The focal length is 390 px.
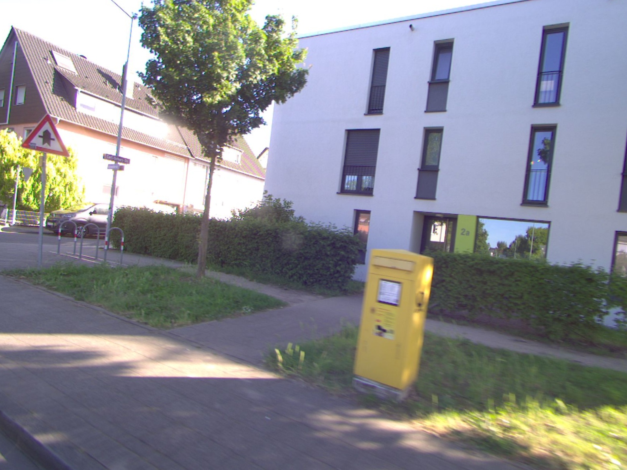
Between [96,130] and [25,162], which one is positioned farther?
[96,130]

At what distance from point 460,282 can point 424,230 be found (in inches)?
248

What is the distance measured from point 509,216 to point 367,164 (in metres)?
5.18

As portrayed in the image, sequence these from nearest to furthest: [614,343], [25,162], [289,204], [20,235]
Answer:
1. [614,343]
2. [289,204]
3. [20,235]
4. [25,162]

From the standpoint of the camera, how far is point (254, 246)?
11.0 m

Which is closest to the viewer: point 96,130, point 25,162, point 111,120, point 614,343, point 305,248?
point 614,343

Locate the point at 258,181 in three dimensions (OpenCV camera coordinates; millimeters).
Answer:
(-6047, -5660, 43153)

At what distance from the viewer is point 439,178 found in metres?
12.5

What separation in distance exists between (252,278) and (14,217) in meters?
19.5

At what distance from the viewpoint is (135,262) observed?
1150cm

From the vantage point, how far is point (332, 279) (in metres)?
9.45

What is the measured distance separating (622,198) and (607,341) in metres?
4.73

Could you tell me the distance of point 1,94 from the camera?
1180 inches

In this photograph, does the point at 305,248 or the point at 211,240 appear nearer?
the point at 305,248

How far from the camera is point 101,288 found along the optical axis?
6963 mm

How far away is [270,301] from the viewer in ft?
23.5

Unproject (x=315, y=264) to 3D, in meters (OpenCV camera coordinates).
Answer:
(0.06, 0.71, 9.72)

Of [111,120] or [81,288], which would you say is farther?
[111,120]

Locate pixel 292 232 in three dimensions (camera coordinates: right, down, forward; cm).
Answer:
(-53, -5, 1019)

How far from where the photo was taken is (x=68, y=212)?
19871mm

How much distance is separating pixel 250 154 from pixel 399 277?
43.4 metres

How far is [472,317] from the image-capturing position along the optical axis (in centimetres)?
770

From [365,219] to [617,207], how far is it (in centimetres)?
752
